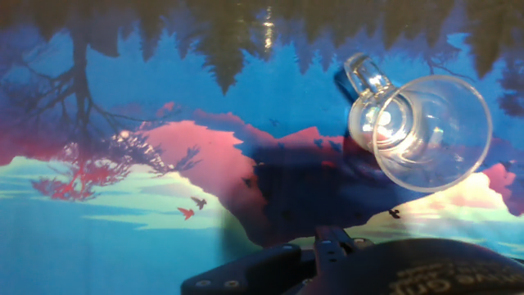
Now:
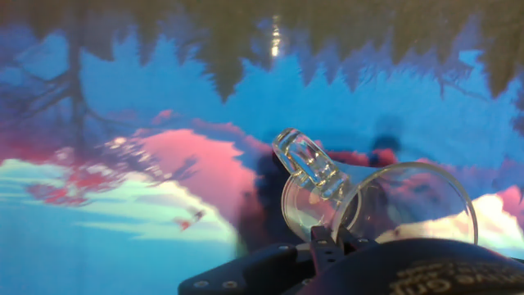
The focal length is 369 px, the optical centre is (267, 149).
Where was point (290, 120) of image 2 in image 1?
[288, 108]
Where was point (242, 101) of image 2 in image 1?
[242, 90]
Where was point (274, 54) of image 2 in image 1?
[271, 44]
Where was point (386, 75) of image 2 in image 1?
[379, 61]
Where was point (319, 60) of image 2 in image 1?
[314, 48]
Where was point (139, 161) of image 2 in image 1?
[144, 152]
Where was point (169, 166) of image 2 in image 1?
[172, 157]
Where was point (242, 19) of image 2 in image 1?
[239, 12]
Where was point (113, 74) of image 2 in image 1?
[117, 70]
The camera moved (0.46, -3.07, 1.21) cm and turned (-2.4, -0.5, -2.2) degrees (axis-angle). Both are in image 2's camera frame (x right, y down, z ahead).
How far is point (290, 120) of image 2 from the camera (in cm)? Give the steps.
In image 1: (288, 108)
Lens distortion: small
With the camera's turn undone = (288, 108) rotated by (2.4, 0.5, 2.2) degrees = (293, 93)
Shift in y = 93 - 120 = -27 px
Pixels from centre = 93 - 149 = -56 px
Depth = (focal length * move down - pixels from centre * move ahead) / shift = (369 * (-3.07) - (-56) * 1.21) / (-27) = (-1132.83 - (-67.76)) / (-27) = -1065.07 / (-27) = 39.4 cm
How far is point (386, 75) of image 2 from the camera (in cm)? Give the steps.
In image 1: (379, 61)
Lens distortion: small
With the camera's turn undone = (379, 61) rotated by (2.4, 0.5, 2.2) degrees = (387, 49)
Shift in y = 49 - 75 = -26 px
Pixels from centre = 49 - 149 = -100 px
Depth = (focal length * move down - pixels from centre * move ahead) / shift = (369 * (-3.07) - (-100) * 1.21) / (-26) = (-1132.83 - (-121)) / (-26) = -1011.83 / (-26) = 38.9 cm
